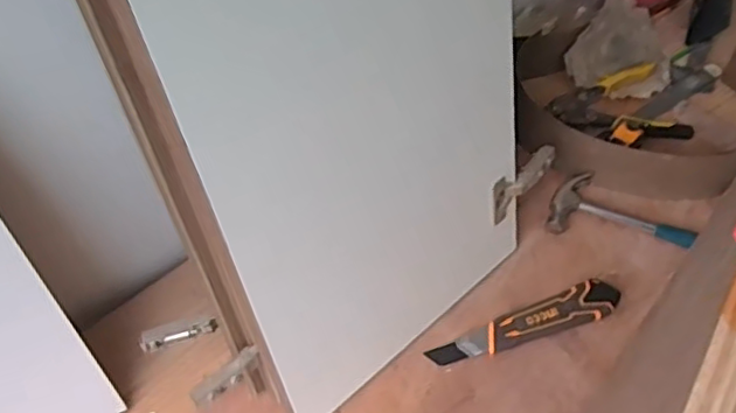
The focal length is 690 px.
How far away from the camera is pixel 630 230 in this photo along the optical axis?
0.87 metres

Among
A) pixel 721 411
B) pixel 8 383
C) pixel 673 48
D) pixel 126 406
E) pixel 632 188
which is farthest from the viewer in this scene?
pixel 673 48

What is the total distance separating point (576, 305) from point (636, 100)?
0.40 metres

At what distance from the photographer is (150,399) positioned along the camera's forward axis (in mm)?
725

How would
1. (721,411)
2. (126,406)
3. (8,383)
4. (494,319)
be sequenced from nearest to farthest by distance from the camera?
(721,411) < (8,383) < (126,406) < (494,319)

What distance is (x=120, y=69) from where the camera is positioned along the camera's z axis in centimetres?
46.4

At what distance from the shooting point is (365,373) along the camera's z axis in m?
0.73

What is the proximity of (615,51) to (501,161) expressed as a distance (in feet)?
1.36

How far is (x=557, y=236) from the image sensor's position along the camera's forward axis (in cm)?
86.0

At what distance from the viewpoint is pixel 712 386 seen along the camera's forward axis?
25.4 centimetres

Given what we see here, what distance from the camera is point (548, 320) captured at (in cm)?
76.7

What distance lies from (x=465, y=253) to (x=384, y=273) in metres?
0.11

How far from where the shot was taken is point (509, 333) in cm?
76.0

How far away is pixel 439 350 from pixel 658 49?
25.25 inches

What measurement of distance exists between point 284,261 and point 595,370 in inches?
15.36

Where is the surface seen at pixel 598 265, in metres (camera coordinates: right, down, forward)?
(0.281, 0.072, 0.841)

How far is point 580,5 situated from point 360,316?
2.167 ft

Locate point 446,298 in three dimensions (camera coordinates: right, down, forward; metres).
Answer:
(0.090, 0.105, 0.789)

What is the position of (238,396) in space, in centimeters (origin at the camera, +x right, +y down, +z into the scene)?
(-13.5, 19.9, 72.3)

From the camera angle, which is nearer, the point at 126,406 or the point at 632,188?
the point at 126,406

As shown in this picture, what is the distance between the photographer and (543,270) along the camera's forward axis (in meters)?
0.83

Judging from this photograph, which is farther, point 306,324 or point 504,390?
point 504,390

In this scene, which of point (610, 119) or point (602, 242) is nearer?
point (602, 242)
